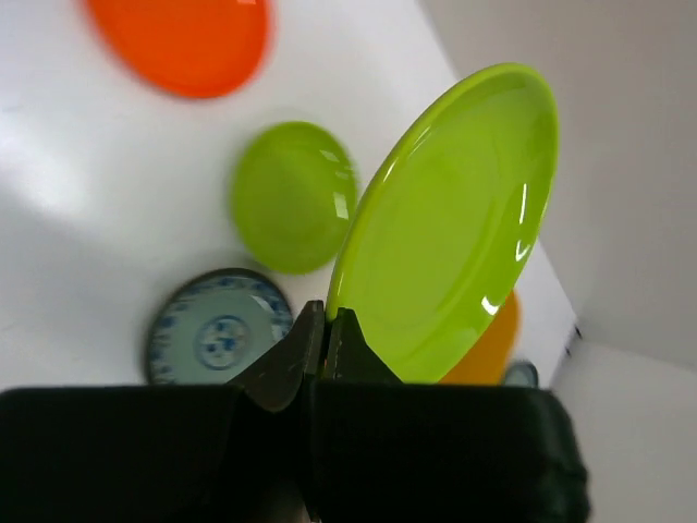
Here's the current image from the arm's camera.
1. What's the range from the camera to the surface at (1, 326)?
Seen from the camera, the surface at (1, 326) lies at a depth of 299 mm.
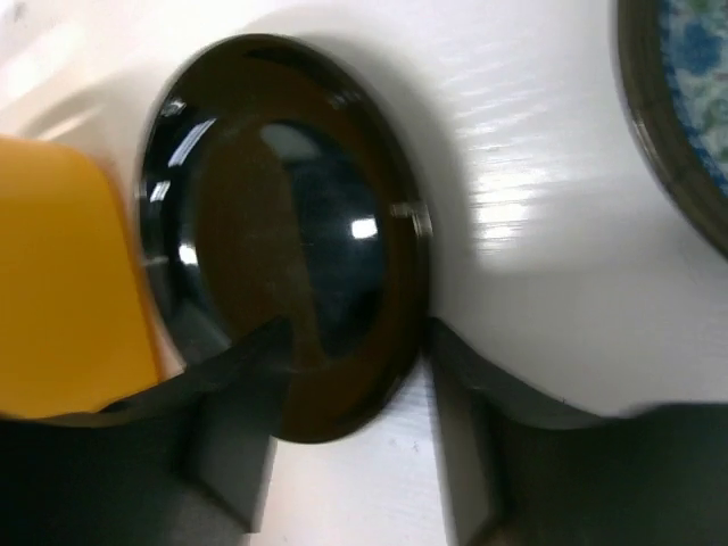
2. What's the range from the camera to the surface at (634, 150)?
Seen from the camera, the surface at (634, 150) lies at a depth of 108 mm.
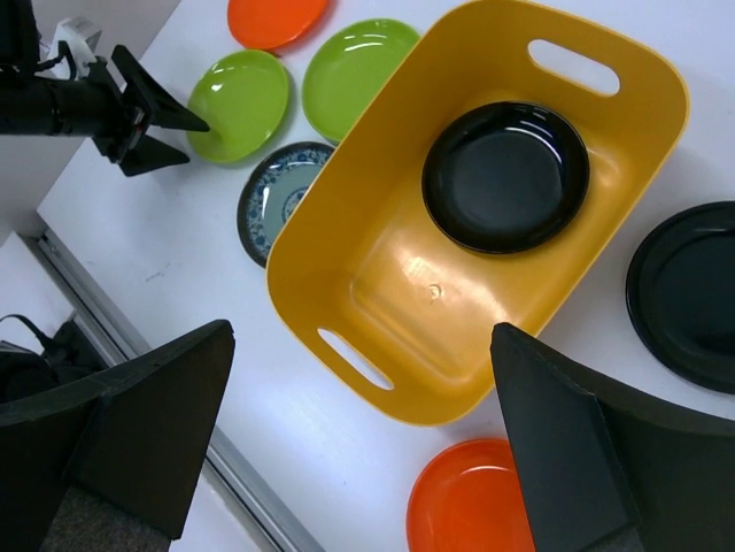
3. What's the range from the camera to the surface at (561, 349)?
Seen from the camera, the surface at (561, 349) lies at a depth of 389 mm.
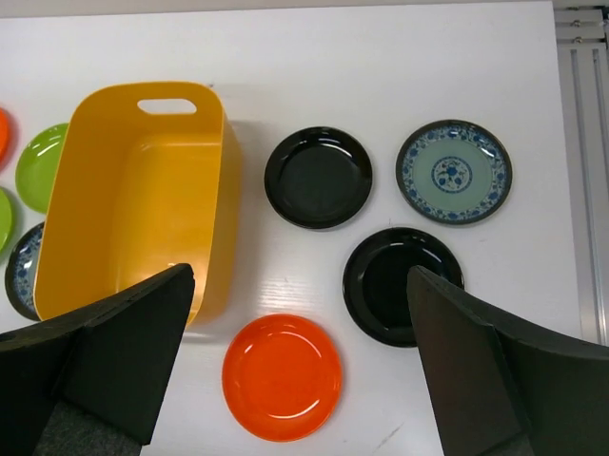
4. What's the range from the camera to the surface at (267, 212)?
Seen from the camera, the surface at (267, 212) lies at a depth of 531 mm.
